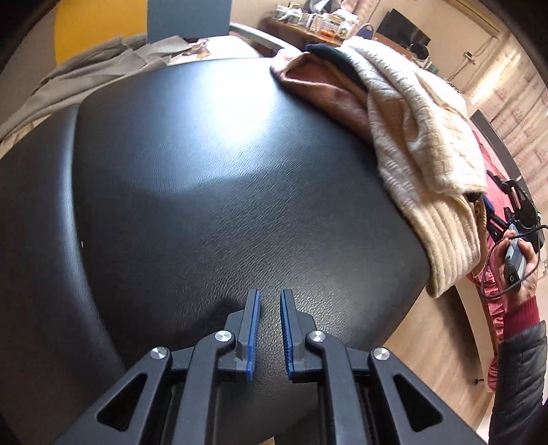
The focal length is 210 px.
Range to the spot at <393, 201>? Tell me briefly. The spot at <393, 201> has a depth from the camera of 9.6 inches.
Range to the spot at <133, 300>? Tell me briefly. The spot at <133, 300> has a depth from the camera of 5.2 inches.
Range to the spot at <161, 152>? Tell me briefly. The spot at <161, 152> has a depth from the camera of 7.6 inches.
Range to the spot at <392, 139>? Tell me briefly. The spot at <392, 139> has a depth from the camera of 8.9 inches.
